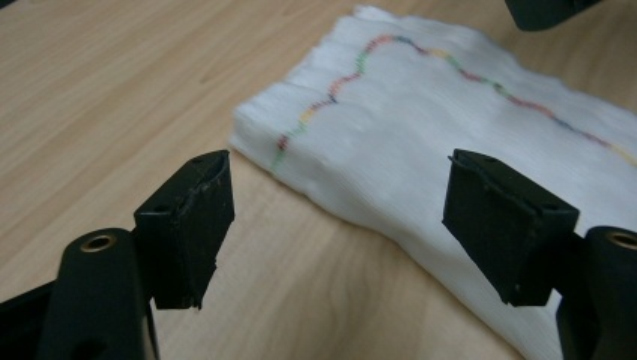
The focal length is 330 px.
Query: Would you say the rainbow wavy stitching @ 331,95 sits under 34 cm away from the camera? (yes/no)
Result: Yes.
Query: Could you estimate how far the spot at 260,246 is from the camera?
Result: Around 14.7 cm.
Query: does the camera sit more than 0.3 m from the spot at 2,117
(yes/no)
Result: No.
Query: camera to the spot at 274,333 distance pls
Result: Around 13.0 cm.
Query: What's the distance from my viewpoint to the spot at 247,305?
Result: Around 13.6 cm.
